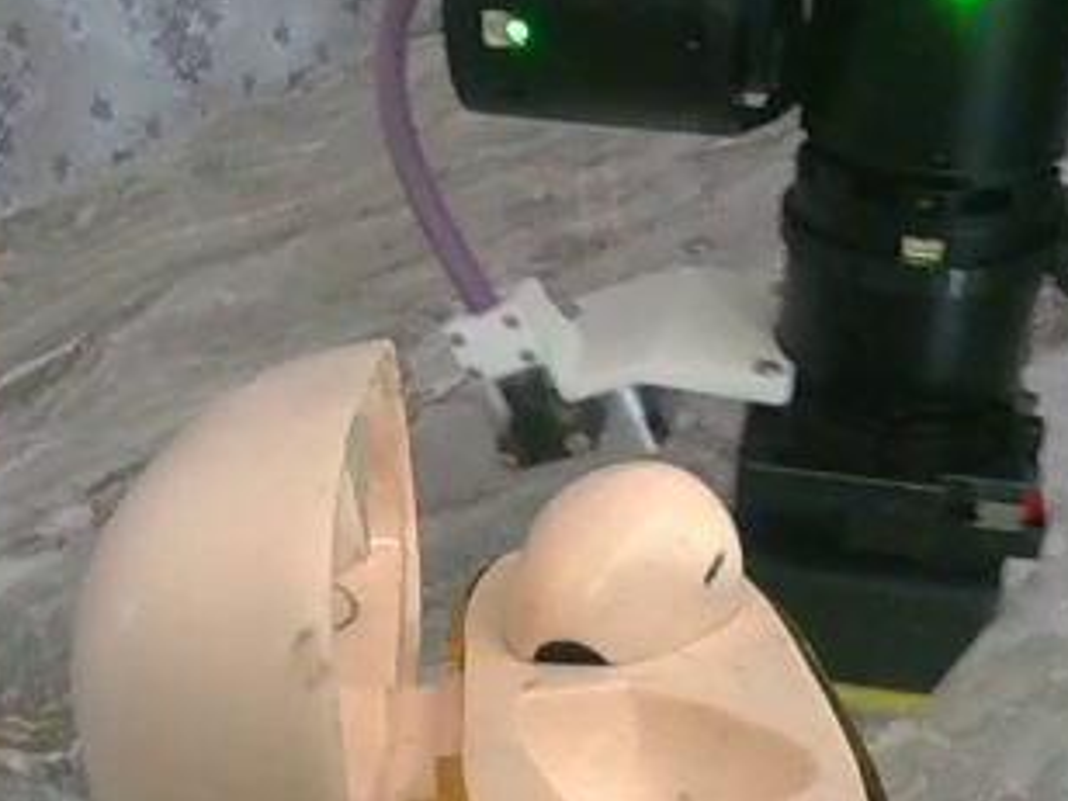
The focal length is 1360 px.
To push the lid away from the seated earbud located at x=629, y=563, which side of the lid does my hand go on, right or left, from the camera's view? right
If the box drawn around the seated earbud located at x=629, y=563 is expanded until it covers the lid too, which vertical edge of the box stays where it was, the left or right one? right
